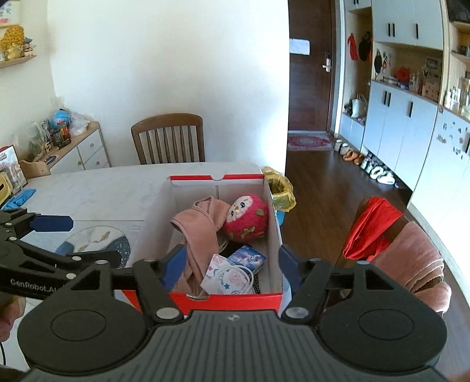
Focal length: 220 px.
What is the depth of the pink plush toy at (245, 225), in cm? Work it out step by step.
Real span ≈ 9.3 cm
Edge pixels: (239, 242), (256, 195)
Apparent span = √((256 - 239)² + (242 - 195)²) = 50 px
Depth = focal length · real span / apparent span = 220 · 9.3 / 50 = 40.9 cm
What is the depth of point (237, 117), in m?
1.312
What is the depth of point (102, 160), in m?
1.323
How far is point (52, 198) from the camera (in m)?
0.610
